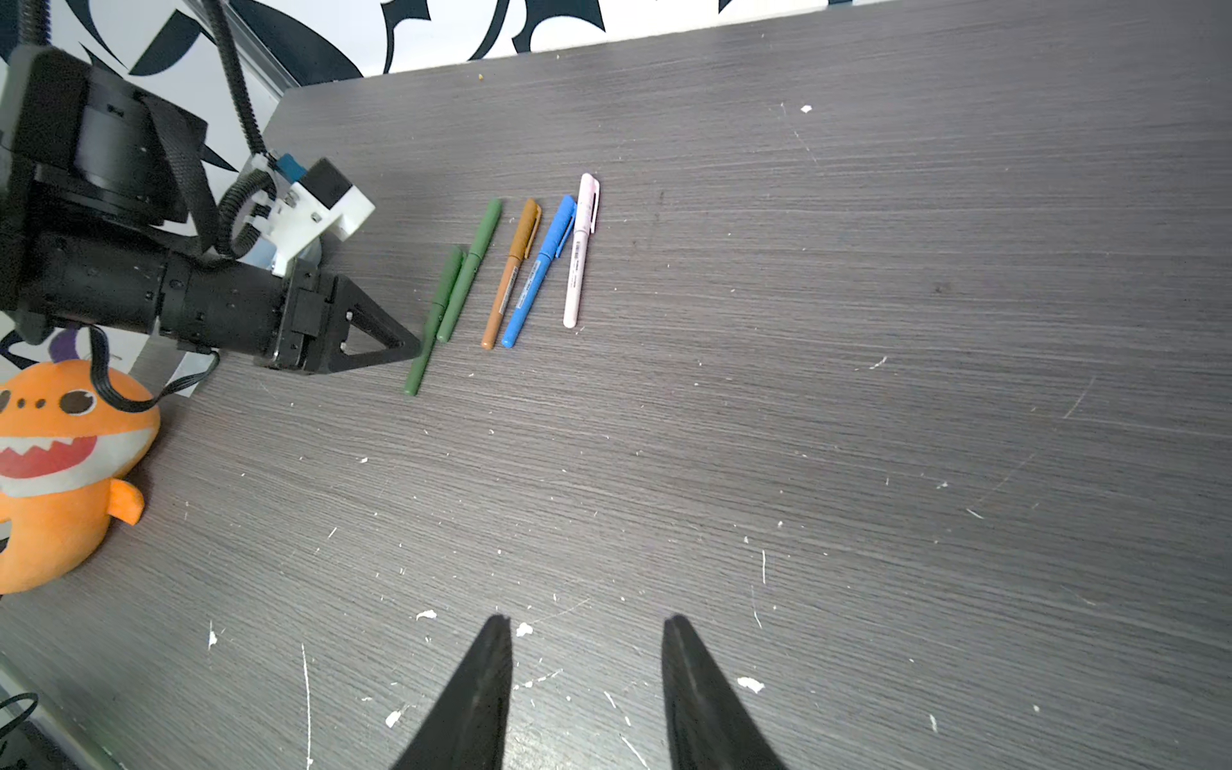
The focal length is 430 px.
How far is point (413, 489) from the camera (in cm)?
34.6
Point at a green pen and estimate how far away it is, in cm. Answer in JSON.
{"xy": [485, 231], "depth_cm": 40.6}
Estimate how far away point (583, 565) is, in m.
0.28
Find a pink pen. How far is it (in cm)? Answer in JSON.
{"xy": [588, 194], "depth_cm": 37.7}
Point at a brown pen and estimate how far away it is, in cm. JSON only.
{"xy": [528, 226], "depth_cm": 39.2}
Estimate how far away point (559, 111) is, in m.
0.45
